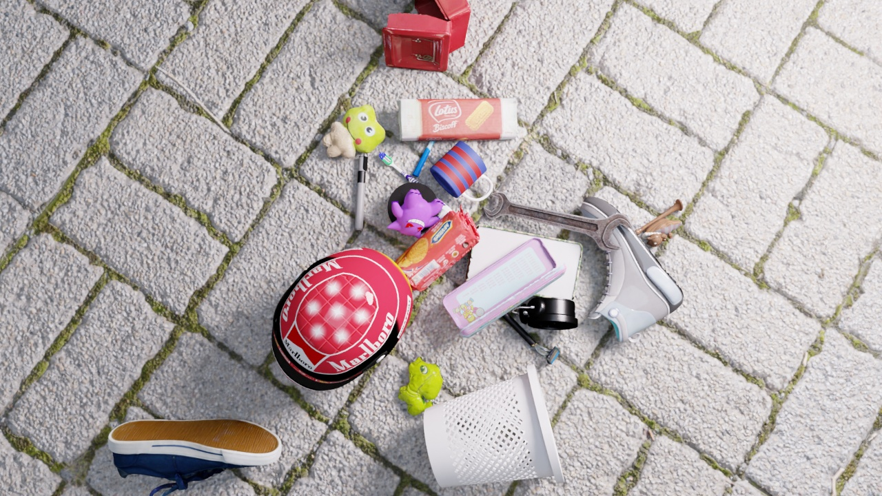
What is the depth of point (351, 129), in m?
1.17
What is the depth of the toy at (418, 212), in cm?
112.3
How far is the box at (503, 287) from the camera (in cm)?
109.1
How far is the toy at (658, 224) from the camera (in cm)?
118.1
